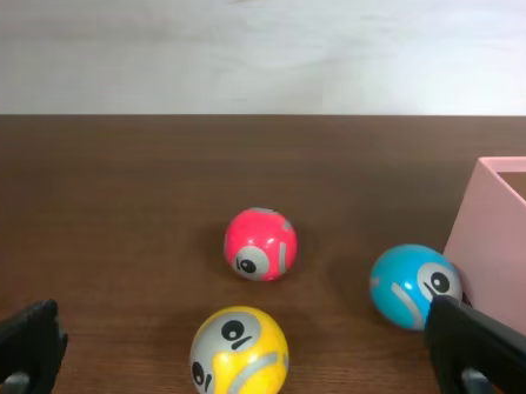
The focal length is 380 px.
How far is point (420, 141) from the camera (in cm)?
53.2
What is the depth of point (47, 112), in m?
0.633
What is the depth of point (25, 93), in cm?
61.8
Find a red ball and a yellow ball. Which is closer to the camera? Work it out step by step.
Red ball: at (261, 235), depth ≈ 29.1 cm
Yellow ball: at (240, 348), depth ≈ 20.3 cm
Comparison: 20.3 < 29.1
Closer: yellow ball
